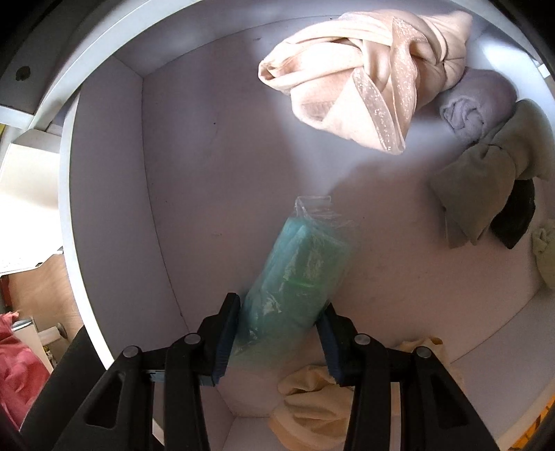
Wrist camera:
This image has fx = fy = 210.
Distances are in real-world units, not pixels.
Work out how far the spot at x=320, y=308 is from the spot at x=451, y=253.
267 millimeters
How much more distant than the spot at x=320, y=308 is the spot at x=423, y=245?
139 millimeters
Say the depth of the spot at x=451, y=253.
229 millimeters
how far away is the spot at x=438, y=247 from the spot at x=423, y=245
29 millimeters
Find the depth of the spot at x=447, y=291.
234 millimeters
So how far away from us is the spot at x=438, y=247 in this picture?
232 millimeters
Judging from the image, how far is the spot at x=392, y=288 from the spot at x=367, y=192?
130 millimeters
